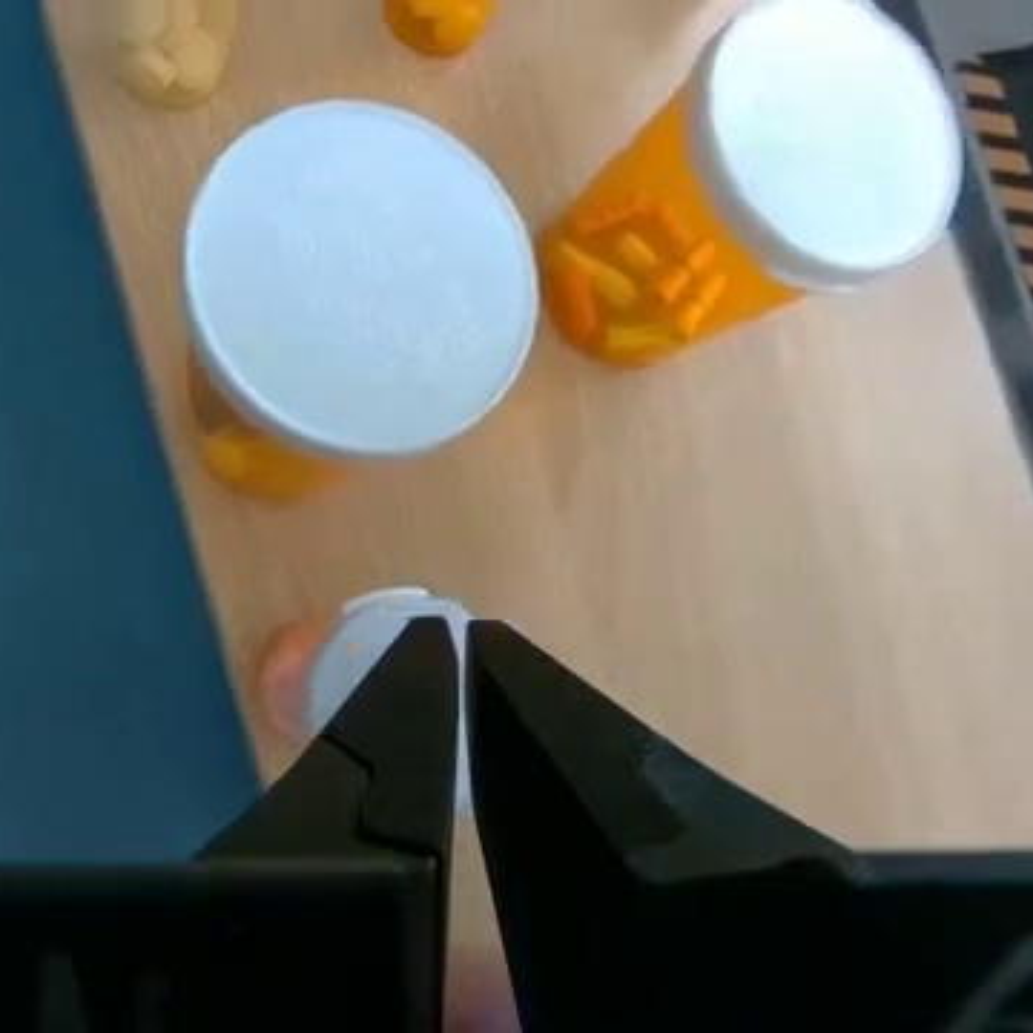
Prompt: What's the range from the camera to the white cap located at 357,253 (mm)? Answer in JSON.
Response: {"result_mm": 117}

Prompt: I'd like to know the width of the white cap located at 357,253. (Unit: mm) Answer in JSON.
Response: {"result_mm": 45}

